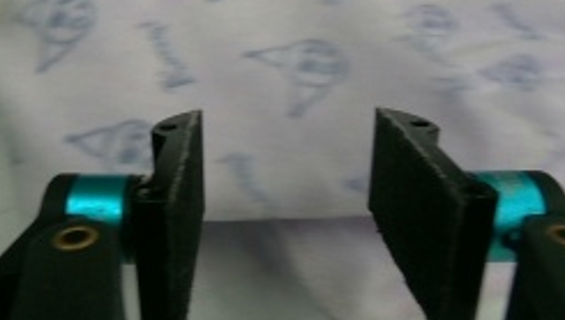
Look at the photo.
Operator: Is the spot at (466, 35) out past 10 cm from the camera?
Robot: yes
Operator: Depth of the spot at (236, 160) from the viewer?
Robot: 19 cm
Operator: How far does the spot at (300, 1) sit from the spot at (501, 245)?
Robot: 17 cm
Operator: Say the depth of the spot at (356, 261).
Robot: 17 cm
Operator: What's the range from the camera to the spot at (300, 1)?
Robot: 23 cm
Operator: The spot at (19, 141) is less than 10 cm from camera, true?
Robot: no
